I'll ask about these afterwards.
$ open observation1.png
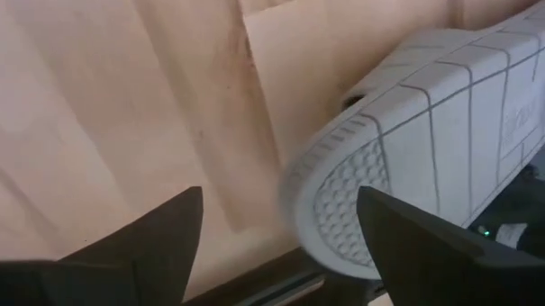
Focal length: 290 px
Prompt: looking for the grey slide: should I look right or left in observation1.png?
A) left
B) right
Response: B) right

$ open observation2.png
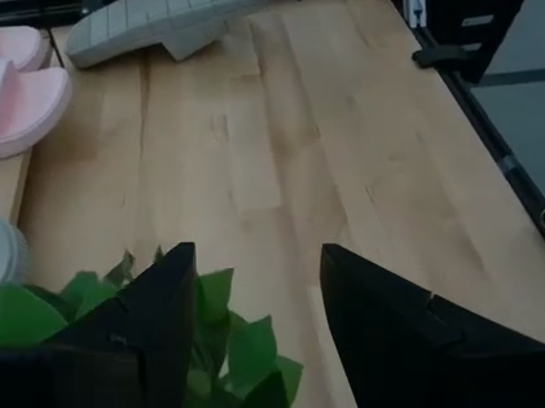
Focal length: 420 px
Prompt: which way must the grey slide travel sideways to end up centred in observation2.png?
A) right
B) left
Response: A) right

